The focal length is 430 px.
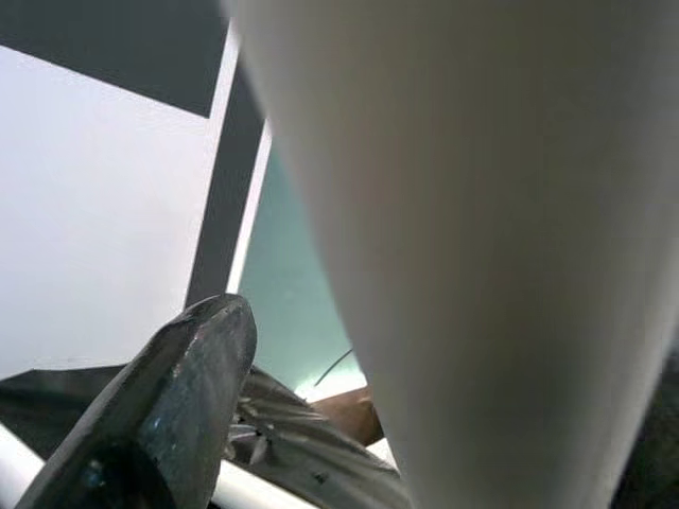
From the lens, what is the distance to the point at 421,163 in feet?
0.225

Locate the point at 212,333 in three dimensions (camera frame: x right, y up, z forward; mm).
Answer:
(-23, -14, 77)

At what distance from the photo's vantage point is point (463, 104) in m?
0.064

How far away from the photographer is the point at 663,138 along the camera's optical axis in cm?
7.1

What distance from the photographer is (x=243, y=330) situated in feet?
0.307

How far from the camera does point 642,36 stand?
0.200 feet

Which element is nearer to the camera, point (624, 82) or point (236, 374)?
point (624, 82)

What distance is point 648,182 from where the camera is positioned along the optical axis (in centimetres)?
6.8

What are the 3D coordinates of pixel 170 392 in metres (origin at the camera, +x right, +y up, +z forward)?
(-0.025, -0.020, 0.063)

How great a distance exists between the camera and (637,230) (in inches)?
2.71

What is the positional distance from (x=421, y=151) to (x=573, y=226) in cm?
2.6

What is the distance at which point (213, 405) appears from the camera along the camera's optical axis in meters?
0.078

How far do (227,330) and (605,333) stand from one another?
6.6 cm

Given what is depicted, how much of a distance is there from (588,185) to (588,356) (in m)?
0.028

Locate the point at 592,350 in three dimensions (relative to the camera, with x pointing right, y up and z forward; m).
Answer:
(0.040, -0.015, 0.069)

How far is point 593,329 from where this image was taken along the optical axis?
0.069 meters

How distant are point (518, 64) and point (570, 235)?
0.026 metres

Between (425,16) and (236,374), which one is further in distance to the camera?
(236,374)
